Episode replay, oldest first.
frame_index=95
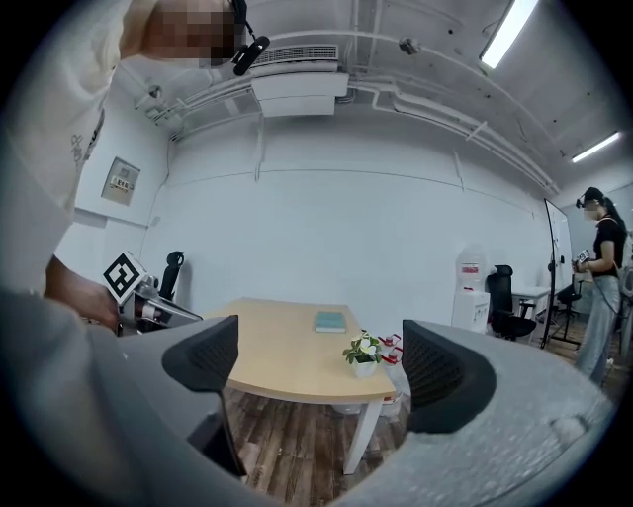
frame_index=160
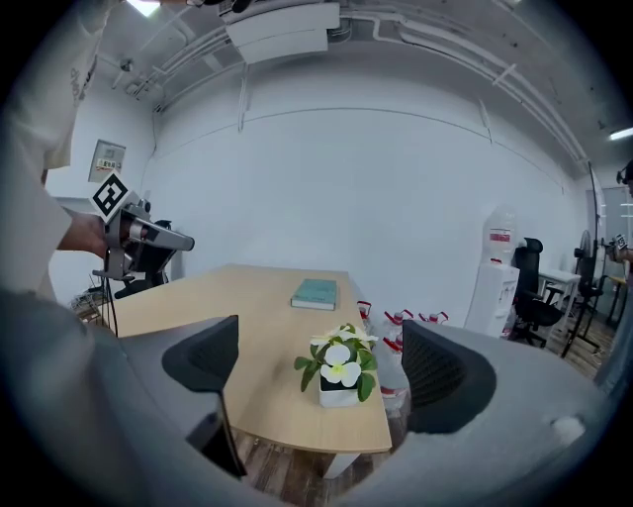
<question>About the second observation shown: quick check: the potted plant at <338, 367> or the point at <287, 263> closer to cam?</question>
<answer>potted plant at <338, 367></answer>
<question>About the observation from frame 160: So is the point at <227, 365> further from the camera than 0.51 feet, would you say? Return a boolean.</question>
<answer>false</answer>
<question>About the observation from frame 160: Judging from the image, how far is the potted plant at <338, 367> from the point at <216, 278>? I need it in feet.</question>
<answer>2.9</answer>
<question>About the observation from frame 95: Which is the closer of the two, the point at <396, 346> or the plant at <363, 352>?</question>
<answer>plant at <363, 352></answer>
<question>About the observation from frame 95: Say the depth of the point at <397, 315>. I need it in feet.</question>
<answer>4.2</answer>
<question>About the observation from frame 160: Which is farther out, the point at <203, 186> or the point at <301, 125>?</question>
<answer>point at <203, 186></answer>
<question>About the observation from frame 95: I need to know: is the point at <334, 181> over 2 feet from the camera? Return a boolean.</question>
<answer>true</answer>
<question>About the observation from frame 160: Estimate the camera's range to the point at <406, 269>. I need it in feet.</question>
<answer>3.4</answer>
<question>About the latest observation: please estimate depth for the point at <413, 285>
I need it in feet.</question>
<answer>3.4</answer>
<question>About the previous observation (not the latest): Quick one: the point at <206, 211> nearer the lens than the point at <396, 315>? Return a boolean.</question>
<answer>false</answer>
